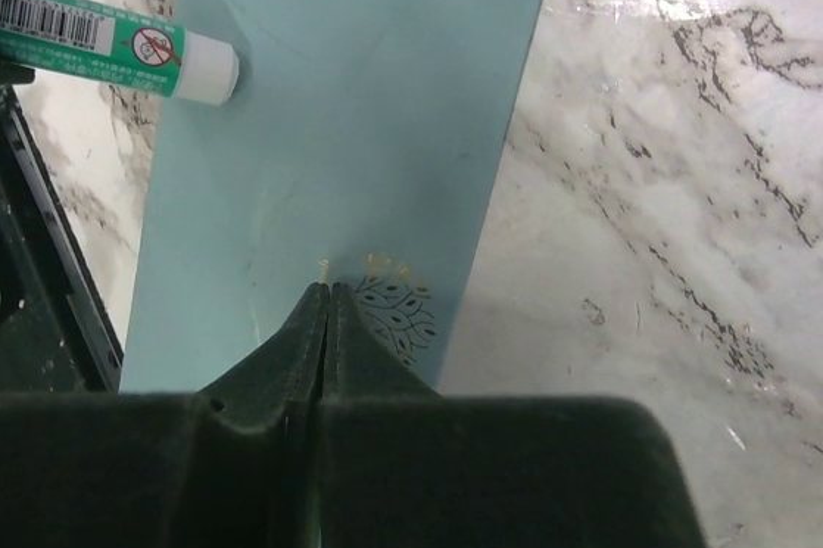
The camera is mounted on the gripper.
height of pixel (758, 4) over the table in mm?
0 mm
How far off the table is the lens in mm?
131 mm
